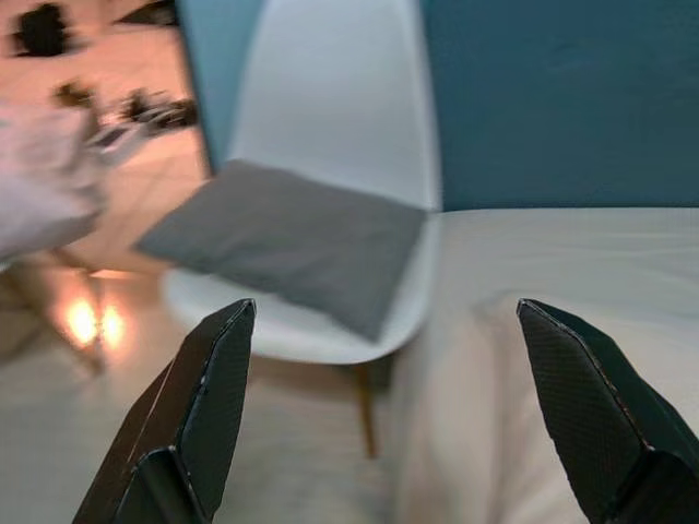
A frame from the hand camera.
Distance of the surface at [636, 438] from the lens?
0.069 metres.
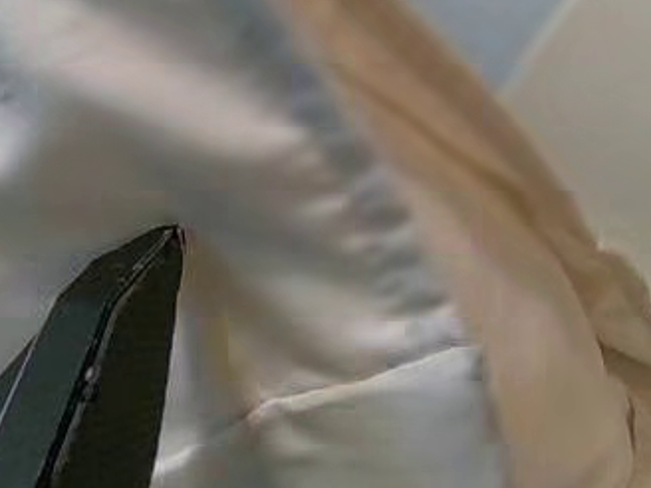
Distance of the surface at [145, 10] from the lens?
0.096 metres.
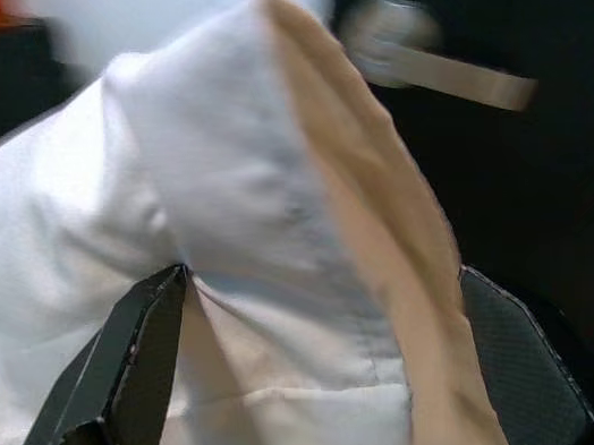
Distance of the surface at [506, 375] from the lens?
0.092 metres.
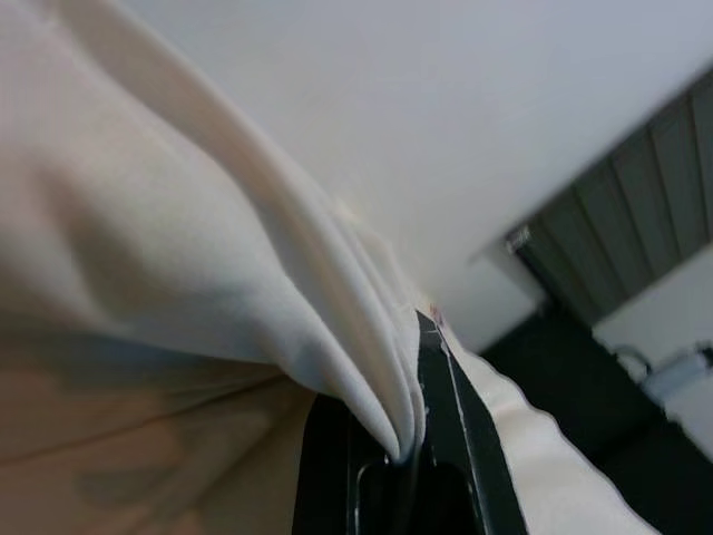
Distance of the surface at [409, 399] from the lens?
0.066 metres.
